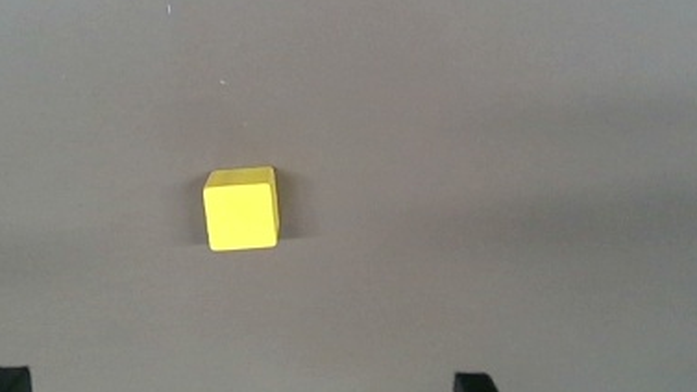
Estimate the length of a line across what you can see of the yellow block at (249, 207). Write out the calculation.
Actual span ≈ 5.6 cm
Endpoints: (203, 212), (280, 205)
Apparent span = √((280 - 203)² + (212 - 205)²) = 77 px
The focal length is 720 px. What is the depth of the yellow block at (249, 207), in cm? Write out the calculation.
Distance = focal length × actual span / apparent span = 720 × 5.6 / 77 = 52.4 cm
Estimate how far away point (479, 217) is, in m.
0.564
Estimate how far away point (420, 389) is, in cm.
59.9
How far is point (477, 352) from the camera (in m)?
0.590
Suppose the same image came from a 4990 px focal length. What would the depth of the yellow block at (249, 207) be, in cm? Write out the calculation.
Distance = focal length × actual span / apparent span = 4990 × 5.6 / 77 = 362.9 cm
